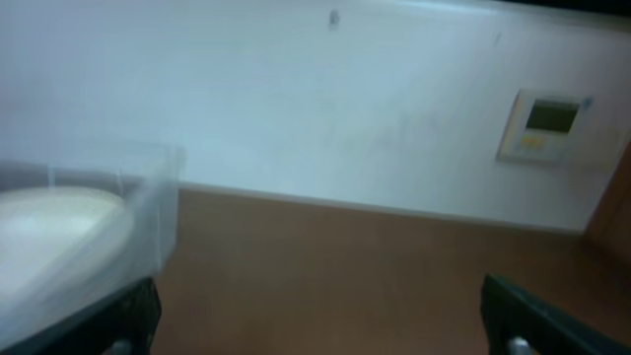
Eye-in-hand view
The spot at 545,161 sits 59.5 cm from the camera.
Looking at the spot at 400,206 and the spot at 189,45, what sits nearer the lens is the spot at 189,45.
From the viewpoint of this photo, the spot at 288,193 is 64.7 cm away.
The spot at 301,266 and the spot at 404,236 are 20.9 cm apart.
The Euclidean distance from the spot at 288,193 to the spot at 400,206 measures 22.8 cm.
The vector from the spot at 189,45 to the spot at 545,161 has a length of 68.2 cm.
Of the spot at 404,236 and the spot at 301,266, the one sitting further away is the spot at 404,236.
